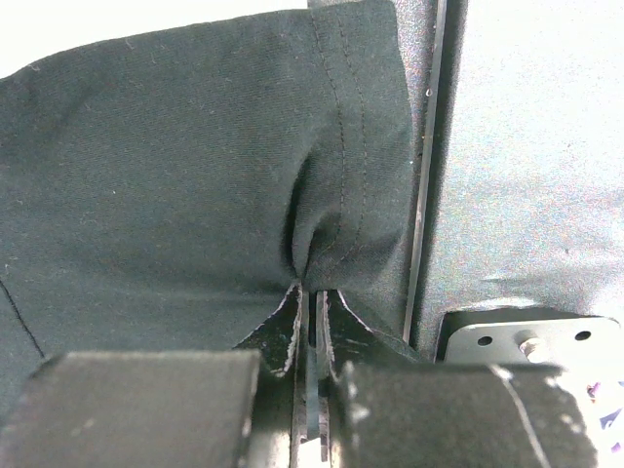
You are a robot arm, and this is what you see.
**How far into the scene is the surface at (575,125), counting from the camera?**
0.113 m

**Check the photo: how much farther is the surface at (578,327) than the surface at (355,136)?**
0.031 m

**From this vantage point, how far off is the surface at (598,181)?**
0.123 m

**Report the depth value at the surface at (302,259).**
0.141 m

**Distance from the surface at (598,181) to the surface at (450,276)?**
0.058 m

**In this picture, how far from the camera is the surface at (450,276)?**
0.148 m

